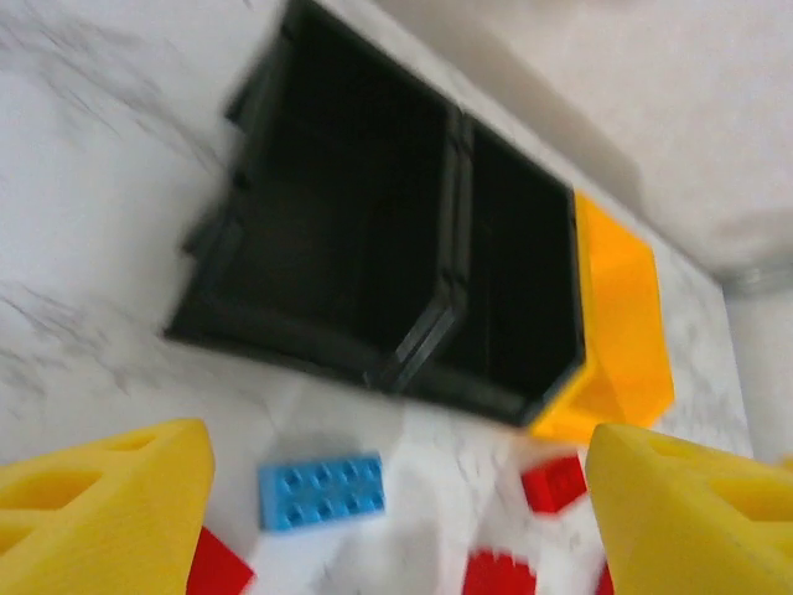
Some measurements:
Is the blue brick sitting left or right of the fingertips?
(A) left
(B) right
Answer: A
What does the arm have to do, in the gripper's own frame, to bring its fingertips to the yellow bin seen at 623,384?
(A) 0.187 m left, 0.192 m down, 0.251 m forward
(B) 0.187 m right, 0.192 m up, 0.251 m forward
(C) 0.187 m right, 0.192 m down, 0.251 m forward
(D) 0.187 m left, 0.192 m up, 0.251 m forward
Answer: C
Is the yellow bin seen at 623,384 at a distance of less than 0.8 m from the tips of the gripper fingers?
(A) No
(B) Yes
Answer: B
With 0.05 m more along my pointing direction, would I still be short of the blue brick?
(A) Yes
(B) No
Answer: A
